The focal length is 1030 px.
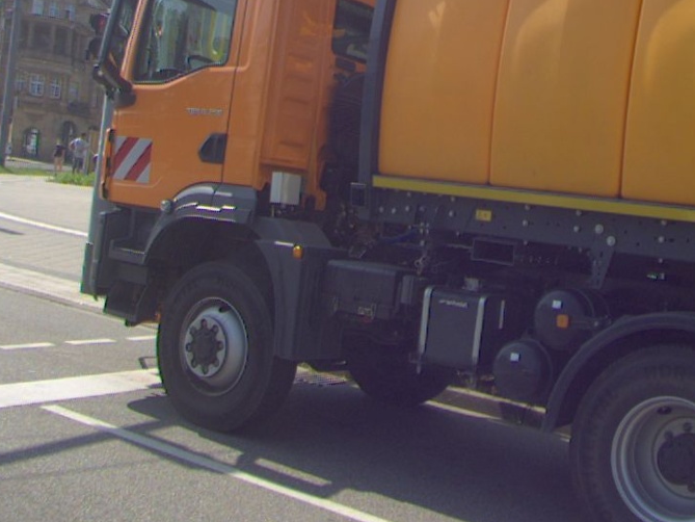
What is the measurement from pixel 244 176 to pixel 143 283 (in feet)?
3.55

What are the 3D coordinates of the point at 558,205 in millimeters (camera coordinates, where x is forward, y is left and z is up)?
(5001, -1047, 266)

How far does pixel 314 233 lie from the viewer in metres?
6.30

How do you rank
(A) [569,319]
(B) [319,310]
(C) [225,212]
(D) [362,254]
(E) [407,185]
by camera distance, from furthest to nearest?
1. (D) [362,254]
2. (C) [225,212]
3. (B) [319,310]
4. (E) [407,185]
5. (A) [569,319]

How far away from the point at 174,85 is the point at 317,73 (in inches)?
37.2

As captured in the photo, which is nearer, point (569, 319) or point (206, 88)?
point (569, 319)

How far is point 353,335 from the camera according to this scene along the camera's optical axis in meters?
6.64

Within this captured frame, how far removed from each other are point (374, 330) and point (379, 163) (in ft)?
3.06

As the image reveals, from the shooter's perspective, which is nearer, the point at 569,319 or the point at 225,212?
the point at 569,319

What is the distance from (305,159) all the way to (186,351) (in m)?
1.40

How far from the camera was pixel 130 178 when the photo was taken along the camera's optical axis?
23.2 ft

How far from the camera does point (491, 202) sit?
5.36 meters

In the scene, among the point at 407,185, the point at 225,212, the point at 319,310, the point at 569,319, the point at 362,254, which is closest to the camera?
the point at 569,319

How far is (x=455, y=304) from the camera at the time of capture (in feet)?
18.4

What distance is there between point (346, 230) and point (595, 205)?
2.58m

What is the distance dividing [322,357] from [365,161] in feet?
4.35

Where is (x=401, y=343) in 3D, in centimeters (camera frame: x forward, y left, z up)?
(629, -34, -48)

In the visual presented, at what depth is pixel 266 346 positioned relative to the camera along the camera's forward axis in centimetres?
623

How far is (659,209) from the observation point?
4657 millimetres

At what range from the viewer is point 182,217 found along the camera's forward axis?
6.54 metres

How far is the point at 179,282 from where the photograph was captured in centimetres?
733

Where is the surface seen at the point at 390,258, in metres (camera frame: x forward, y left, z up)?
(6.06, -0.26, 0.01)
